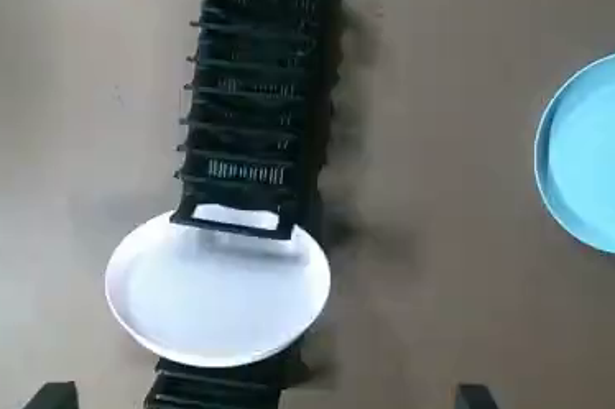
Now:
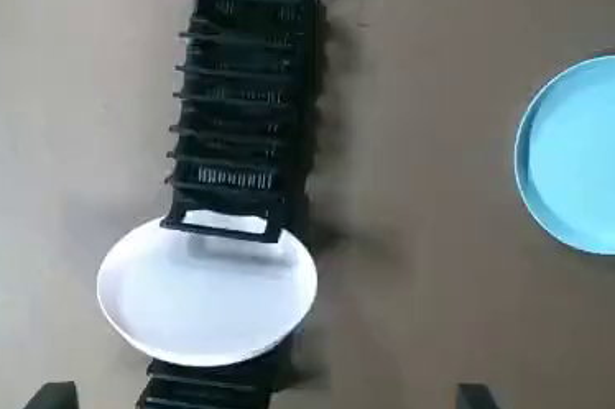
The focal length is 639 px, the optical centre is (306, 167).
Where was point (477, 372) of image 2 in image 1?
[486, 371]
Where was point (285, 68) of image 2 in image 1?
[298, 59]
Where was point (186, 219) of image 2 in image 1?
[196, 214]
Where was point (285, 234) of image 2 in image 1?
[297, 230]
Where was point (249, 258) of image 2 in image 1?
[260, 255]
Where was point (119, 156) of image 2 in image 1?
[127, 149]
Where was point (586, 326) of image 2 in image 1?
[604, 327]
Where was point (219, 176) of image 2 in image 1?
[230, 170]
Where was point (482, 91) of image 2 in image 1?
[501, 85]
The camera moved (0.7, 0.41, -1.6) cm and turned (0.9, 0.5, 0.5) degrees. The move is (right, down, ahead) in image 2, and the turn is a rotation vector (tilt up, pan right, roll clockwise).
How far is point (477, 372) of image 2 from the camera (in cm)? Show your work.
In image 1: (486, 371)
Lens distortion: small
With the camera's turn undone = (486, 371) rotated by (-0.9, -0.5, -0.5) degrees = (483, 380)
Shift in y = 380 - 372 = 8 px, too small to triangulate
Depth by eye ≈ 63.3 cm
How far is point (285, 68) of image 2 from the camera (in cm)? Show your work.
In image 1: (298, 59)
Lens distortion: small
With the camera's turn undone = (298, 59) rotated by (-0.9, -0.5, -0.5) degrees = (292, 69)
Shift in x = 292 - 285 = 7 px, too small to triangulate
Depth by eye ≈ 57.8 cm
